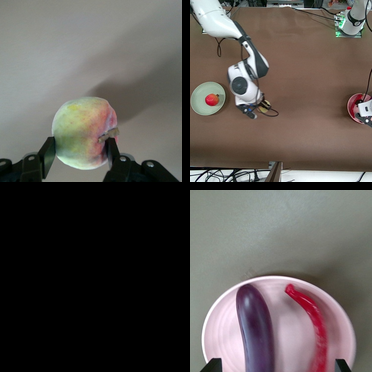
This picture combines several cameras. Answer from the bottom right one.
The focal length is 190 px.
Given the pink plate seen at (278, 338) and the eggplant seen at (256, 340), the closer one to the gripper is the eggplant.
